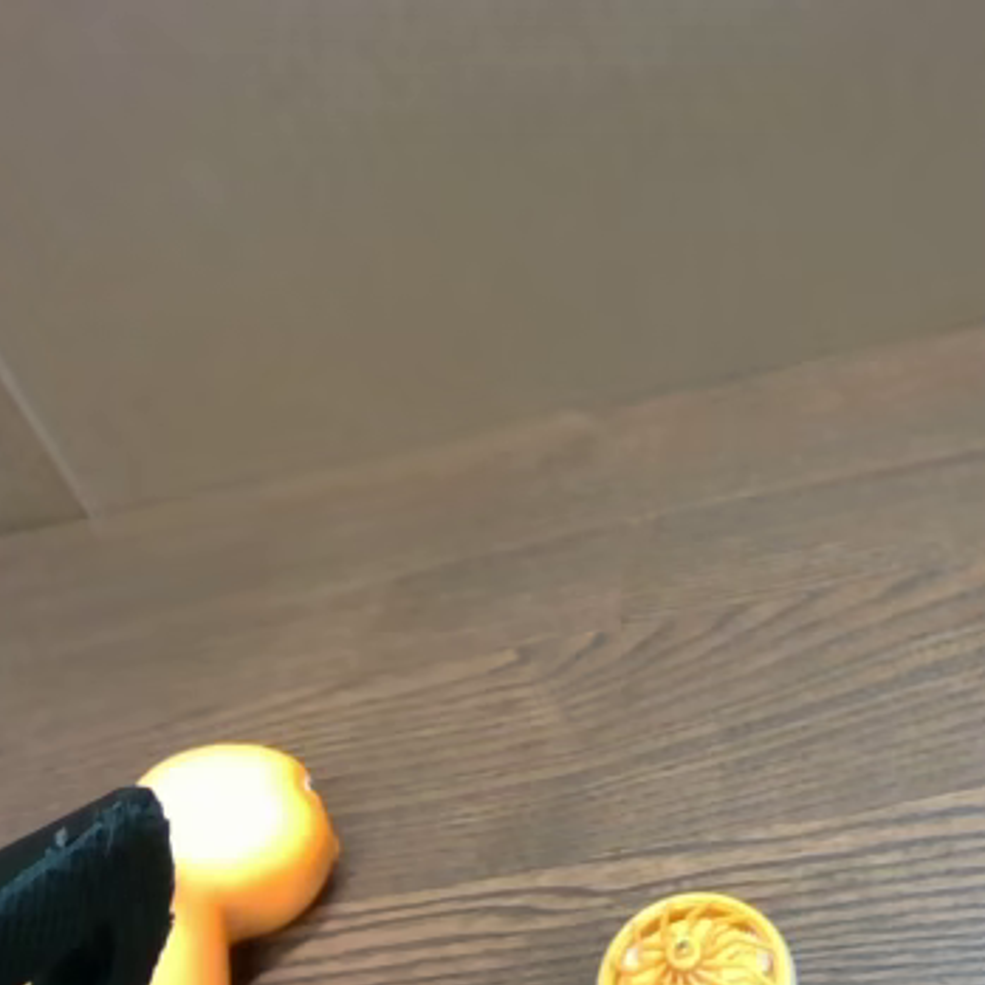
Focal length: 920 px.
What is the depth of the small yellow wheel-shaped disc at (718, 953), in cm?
24.1
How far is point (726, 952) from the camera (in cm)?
23.6
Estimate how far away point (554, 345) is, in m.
0.593
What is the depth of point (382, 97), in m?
0.514
